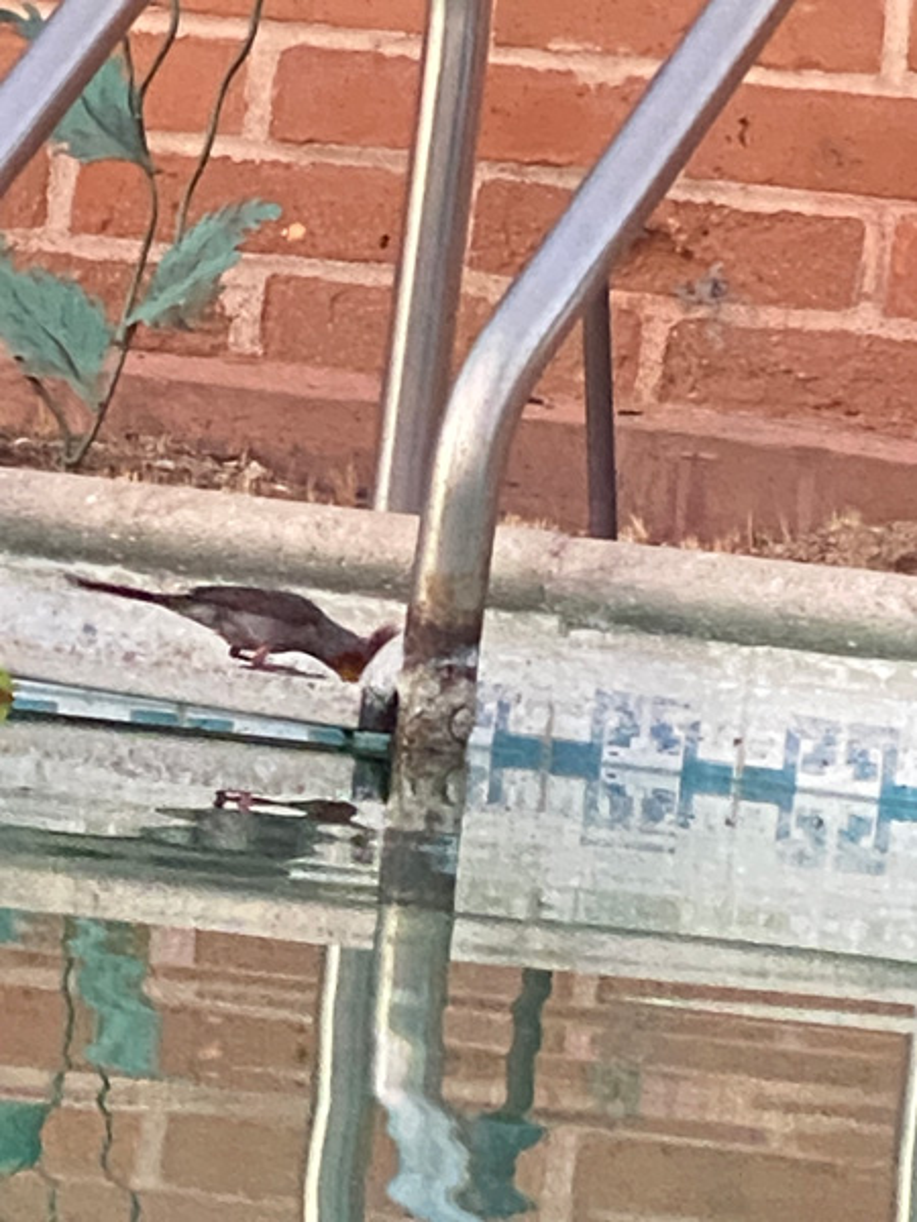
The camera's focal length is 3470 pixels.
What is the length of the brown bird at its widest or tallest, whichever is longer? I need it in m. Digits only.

0.19

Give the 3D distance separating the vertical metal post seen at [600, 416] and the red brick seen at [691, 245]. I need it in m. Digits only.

0.34

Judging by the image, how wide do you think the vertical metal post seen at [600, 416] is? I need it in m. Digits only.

0.02

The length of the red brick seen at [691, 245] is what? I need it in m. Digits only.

0.31

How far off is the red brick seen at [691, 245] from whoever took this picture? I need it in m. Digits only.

2.76

